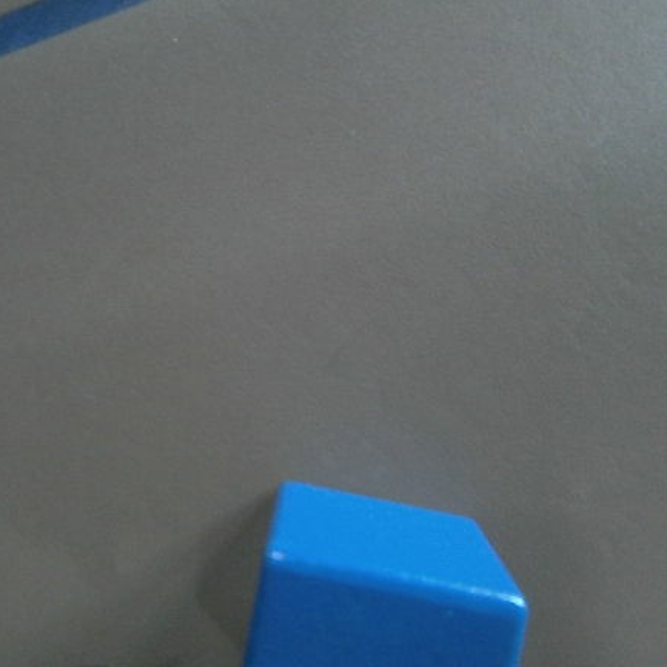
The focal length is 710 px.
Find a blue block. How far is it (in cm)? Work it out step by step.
Position in the image: (375, 583)
Edges: (262, 573), (526, 620)
Size in the image = sqrt((526 - 262)**2 + (620 - 573)**2) = 268 px
True size ~ 5.0 cm
Depth = focal length * true size / size in the image = 710 * 5.0 / 268 = 13.2 cm
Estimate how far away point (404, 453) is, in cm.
18.2
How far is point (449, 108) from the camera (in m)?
0.18
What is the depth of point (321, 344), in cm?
18.3
